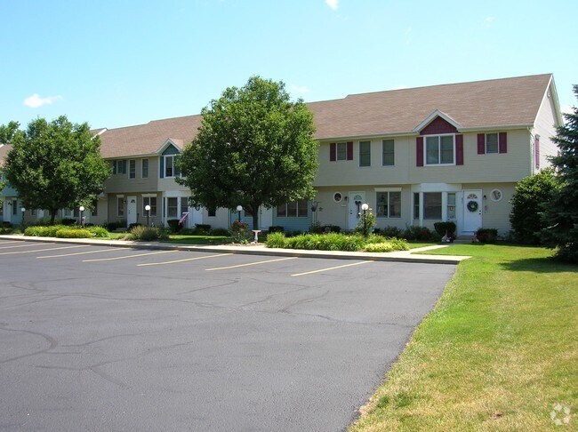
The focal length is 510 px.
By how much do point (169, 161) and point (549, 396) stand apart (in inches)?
1341

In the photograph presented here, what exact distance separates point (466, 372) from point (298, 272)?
941 cm

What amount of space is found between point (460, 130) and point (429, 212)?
4.56 meters

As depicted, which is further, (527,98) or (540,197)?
(527,98)

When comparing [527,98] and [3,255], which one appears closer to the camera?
[3,255]

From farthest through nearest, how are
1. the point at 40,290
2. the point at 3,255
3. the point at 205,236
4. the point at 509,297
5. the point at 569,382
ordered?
the point at 205,236 → the point at 3,255 → the point at 40,290 → the point at 509,297 → the point at 569,382

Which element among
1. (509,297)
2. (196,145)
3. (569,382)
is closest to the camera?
(569,382)

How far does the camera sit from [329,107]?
33969 millimetres

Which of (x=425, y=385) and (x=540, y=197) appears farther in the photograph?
(x=540, y=197)

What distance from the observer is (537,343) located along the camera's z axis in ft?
19.5

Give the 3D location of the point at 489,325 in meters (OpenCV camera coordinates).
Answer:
(2.80, 1.54, 7.13)

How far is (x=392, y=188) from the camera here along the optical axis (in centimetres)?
2834

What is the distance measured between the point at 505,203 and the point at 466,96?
23.4ft

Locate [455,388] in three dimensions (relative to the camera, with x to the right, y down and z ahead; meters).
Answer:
(1.56, 1.62, 4.77)

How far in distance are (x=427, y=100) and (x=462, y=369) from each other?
26655mm

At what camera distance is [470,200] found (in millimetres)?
26078

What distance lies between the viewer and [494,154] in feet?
82.2

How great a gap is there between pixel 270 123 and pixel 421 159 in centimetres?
848

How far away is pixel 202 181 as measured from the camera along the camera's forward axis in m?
24.8

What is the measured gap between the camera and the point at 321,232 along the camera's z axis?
29172 millimetres

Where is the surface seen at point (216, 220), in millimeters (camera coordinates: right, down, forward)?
(-4927, 272, 34656)

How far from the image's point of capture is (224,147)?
24984 mm

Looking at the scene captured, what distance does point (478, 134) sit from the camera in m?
25.5
